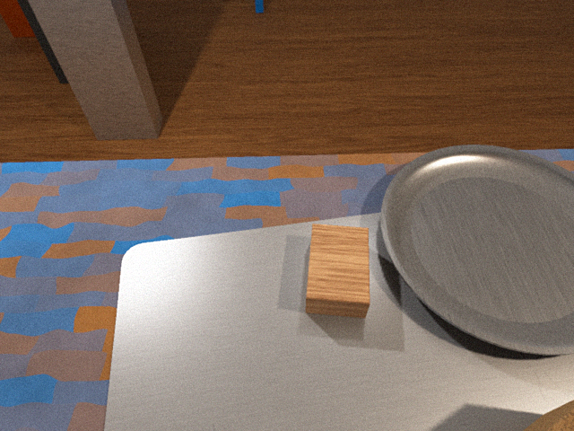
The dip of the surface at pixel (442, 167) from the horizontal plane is 23 deg.
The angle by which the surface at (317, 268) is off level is 0 deg.
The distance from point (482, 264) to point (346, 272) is 121 millimetres.
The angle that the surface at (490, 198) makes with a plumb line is 90 deg.
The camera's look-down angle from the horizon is 52 deg.
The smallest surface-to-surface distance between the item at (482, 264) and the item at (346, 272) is 12 millimetres.
